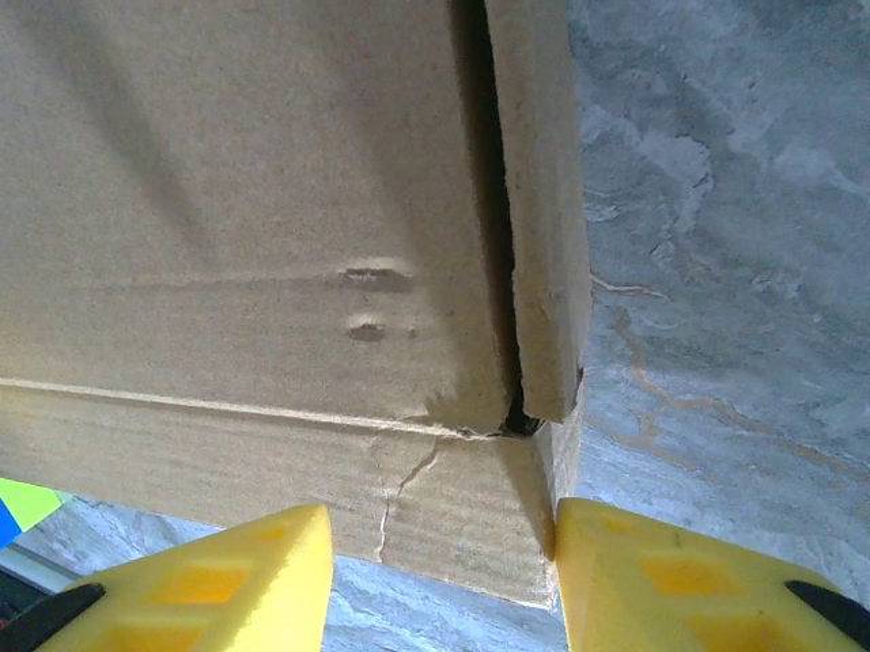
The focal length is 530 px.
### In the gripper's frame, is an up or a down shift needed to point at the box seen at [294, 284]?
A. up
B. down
A

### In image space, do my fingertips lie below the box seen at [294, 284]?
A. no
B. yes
B

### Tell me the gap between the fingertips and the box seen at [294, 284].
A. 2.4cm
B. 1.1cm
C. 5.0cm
C

